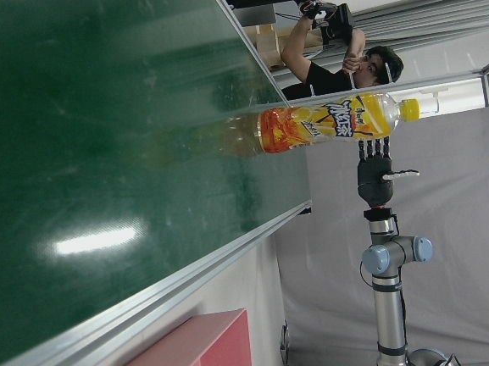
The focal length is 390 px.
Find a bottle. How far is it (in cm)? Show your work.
Pixel: (361, 116)
Edge pixels: (336, 100), (341, 139)
Apparent span = √((341 - 336)² + (139 - 100)²) = 39 px
Real span ≈ 5.7 cm
Distance from the camera = focal length × real span / apparent span = 390 × 5.7 / 39 = 57.0 cm
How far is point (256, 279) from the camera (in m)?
1.23
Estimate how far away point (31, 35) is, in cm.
14.1
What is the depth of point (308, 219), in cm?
161.6
